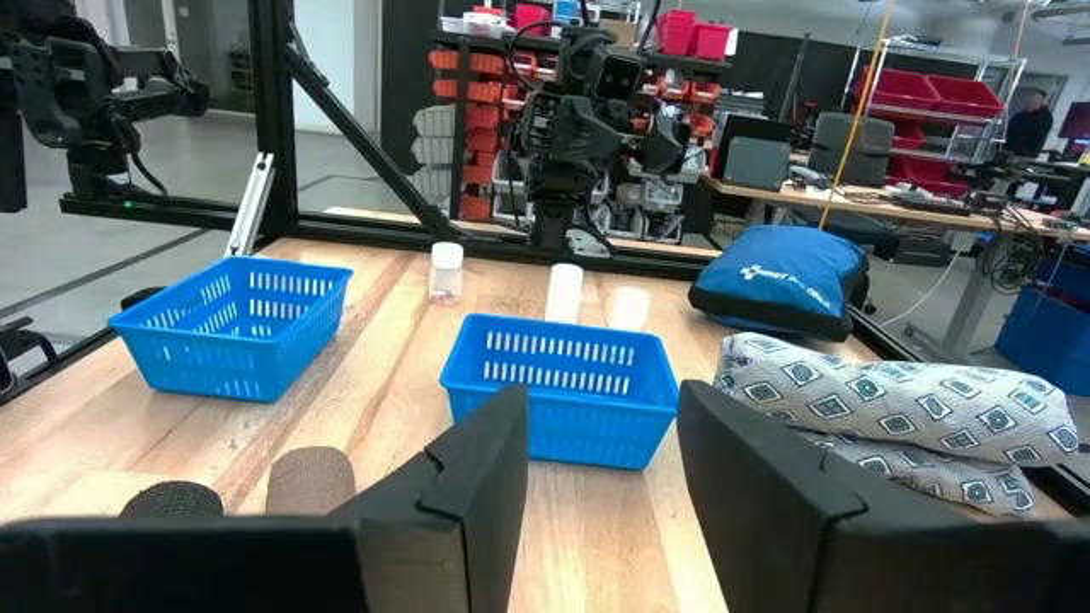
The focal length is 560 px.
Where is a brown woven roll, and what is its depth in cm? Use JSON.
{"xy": [312, 477], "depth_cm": 28.6}
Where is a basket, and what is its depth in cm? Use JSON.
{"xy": [251, 341], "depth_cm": 35.2}
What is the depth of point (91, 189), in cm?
70.2
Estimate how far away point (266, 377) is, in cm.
37.0
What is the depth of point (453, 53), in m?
2.66
